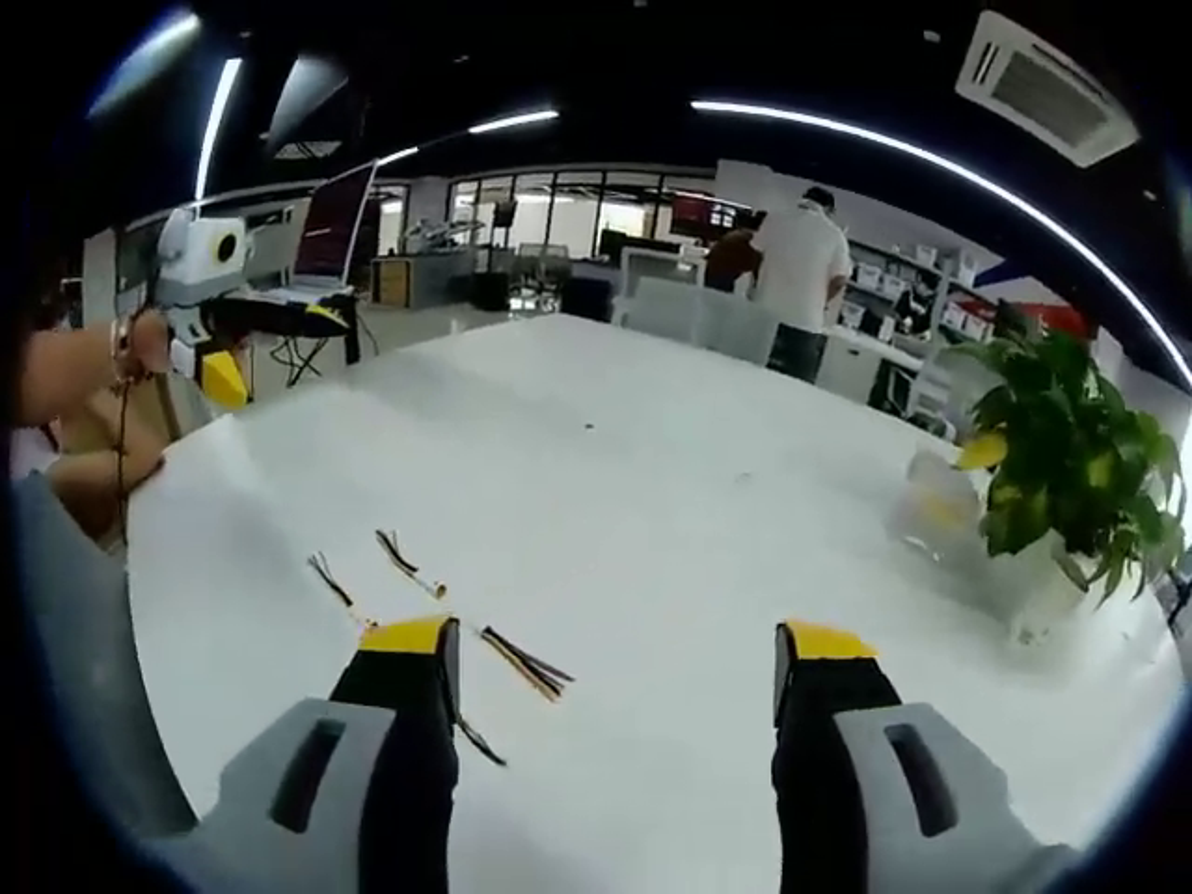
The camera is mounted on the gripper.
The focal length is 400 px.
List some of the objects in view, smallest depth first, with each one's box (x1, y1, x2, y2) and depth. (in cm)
dark monitor screen: [294, 162, 374, 281], 52.7 cm
office chair: [698, 287, 779, 365], 100.3 cm
office chair: [611, 276, 702, 346], 108.9 cm
office chair: [620, 248, 706, 298], 195.4 cm
dark monitor screen: [670, 196, 752, 240], 267.7 cm
dark monitor screen: [492, 199, 518, 229], 417.8 cm
office chair: [559, 278, 613, 322], 441.1 cm
dark monitor screen: [598, 229, 682, 264], 457.2 cm
office chair: [538, 244, 572, 298], 481.0 cm

